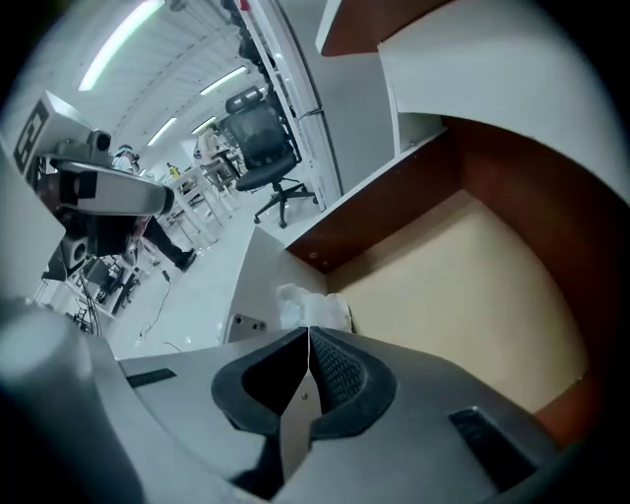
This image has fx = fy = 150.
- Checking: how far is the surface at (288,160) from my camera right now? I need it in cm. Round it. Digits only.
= 102
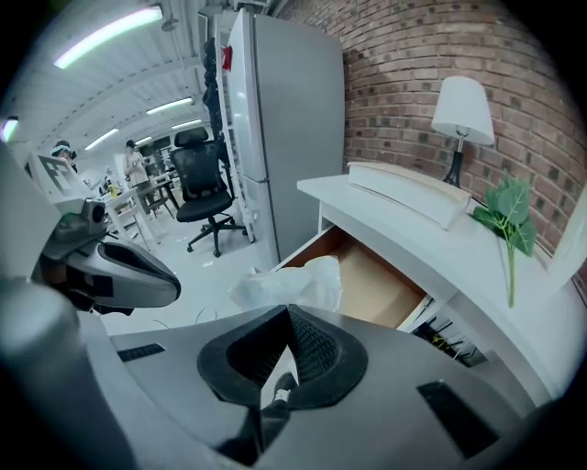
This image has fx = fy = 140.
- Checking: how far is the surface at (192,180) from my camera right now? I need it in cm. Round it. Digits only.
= 123
